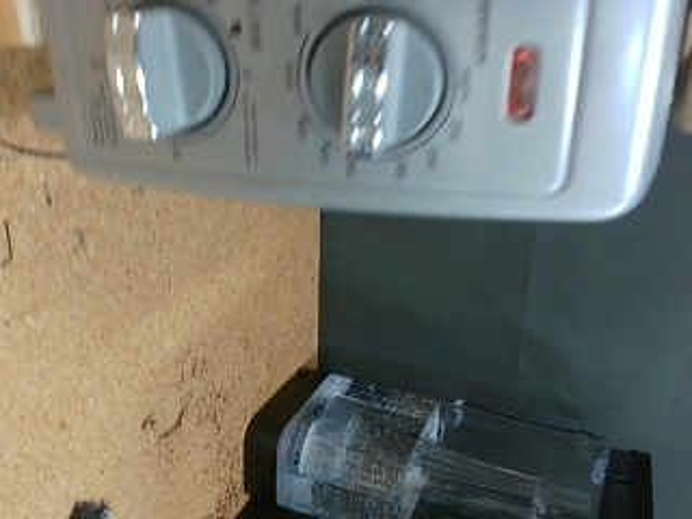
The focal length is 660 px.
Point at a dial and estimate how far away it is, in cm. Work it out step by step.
Position in the image: (171, 74)
Opposite edges: (111, 81), (227, 55)
Size in pixels = sqrt((227 - 111)^2 + (81 - 55)^2) = 119 px
Real size: about 3.2 cm
Distance = focal length * real size / size in pixels = 660 * 3.2 / 119 = 17.7 cm
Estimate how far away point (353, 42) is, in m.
0.161
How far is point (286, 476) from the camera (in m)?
0.536
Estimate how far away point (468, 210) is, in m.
0.189
